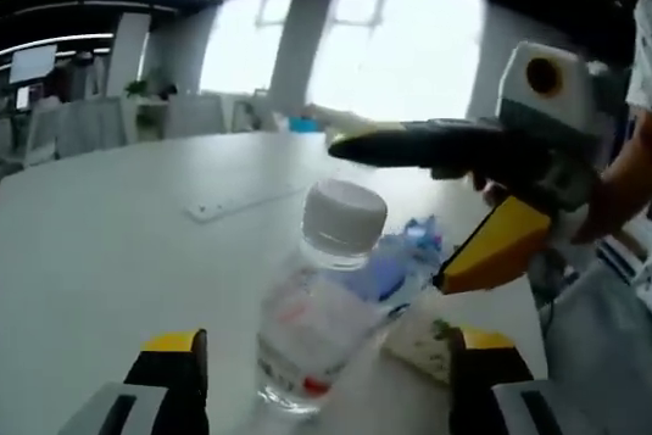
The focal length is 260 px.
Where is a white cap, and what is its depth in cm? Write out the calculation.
Pixel: (343, 221)
Opposite edges: (304, 209), (381, 228)
Size in the image = sqrt((381 - 304)**2 + (228 - 209)**2) = 79 px
Real size ~ 3.0 cm
Depth = focal length * real size / size in the image = 260 * 3.0 / 79 = 9.9 cm
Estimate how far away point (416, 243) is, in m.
0.426
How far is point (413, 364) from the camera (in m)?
0.228
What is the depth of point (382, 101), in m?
2.392
